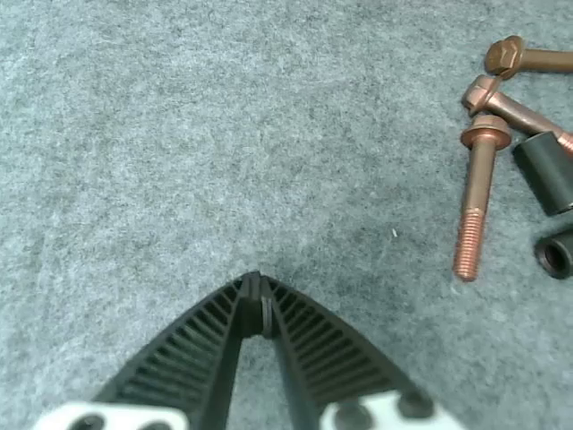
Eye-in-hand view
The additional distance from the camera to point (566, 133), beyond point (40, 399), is 3.9 cm.
